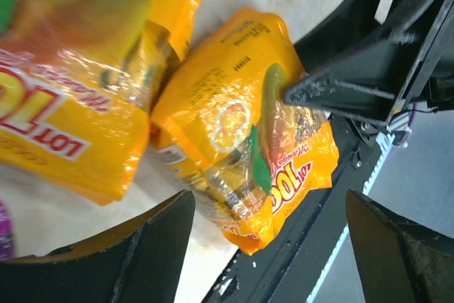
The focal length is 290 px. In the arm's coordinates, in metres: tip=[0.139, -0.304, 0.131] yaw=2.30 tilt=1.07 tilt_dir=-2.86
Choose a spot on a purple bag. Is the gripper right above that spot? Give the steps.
Purple bag: pixel (0, 249)
Spot straight below the gripper: (221, 189)
Error right in the image ~ -0.110 m
Error up in the image ~ -0.027 m
Image right, in the arm's axes = (cos(yaw), sin(yaw)) = (cos(2.30), sin(2.30)) = (-0.666, 0.746)
Image up, in the arm's axes = (-sin(yaw), cos(yaw)) = (-0.746, -0.666)
Move = error right * image right + error up * image up = -0.110 * (-0.666, 0.746) + (-0.027) * (-0.746, -0.666) = (0.093, -0.064) m
Goal = tip + move = (0.139, -0.304) + (0.093, -0.064) = (0.232, -0.368) m
Length of the move = sqrt(0.093**2 + (-0.064)**2) = 0.113 m
Lined up (within 0.02 m)? 0.113 >= 0.02, so no
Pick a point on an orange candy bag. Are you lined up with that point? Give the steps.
Orange candy bag: pixel (246, 147)
Spot straight below the gripper: (221, 189)
Error right in the image ~ 0.018 m
Error up in the image ~ 0.029 m
Image right, in the arm's axes = (cos(yaw), sin(yaw)) = (cos(2.30), sin(2.30)) = (-0.666, 0.746)
Image up, in the arm's axes = (-sin(yaw), cos(yaw)) = (-0.746, -0.666)
Move = error right * image right + error up * image up = 0.018 * (-0.666, 0.746) + 0.029 * (-0.746, -0.666) = (-0.034, -0.006) m
Goal = tip + move = (0.139, -0.304) + (-0.034, -0.006) = (0.105, -0.310) m
Length of the move = sqrt((-0.034)**2 + (-0.006)**2) = 0.035 m
Lined up (within 0.02 m)? 0.035 >= 0.02, so no
